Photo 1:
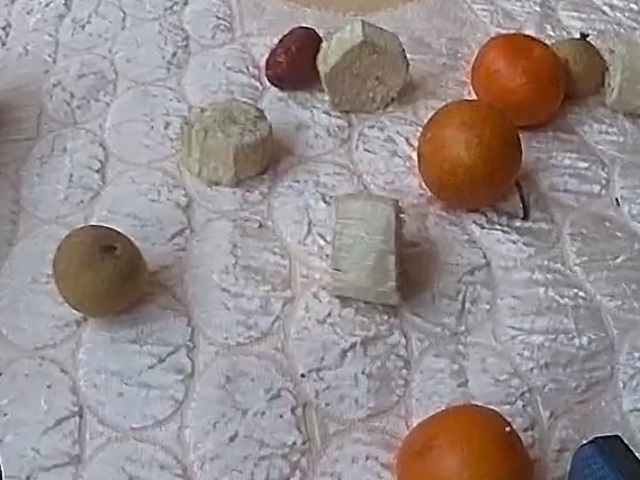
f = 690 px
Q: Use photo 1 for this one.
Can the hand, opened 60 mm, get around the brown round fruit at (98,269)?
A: yes
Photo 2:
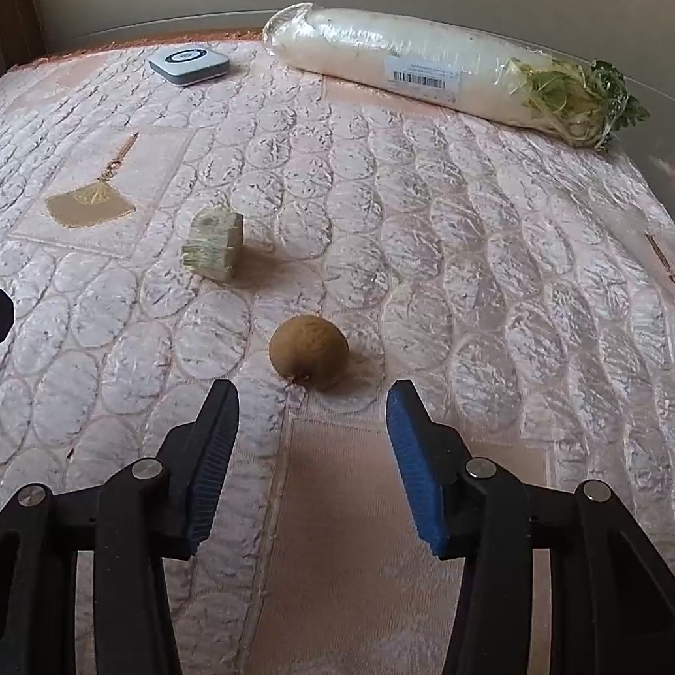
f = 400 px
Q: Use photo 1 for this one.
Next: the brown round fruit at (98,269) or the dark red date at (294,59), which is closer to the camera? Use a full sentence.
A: Between the dark red date at (294,59) and the brown round fruit at (98,269), the nearer to the camera turns out to be the brown round fruit.
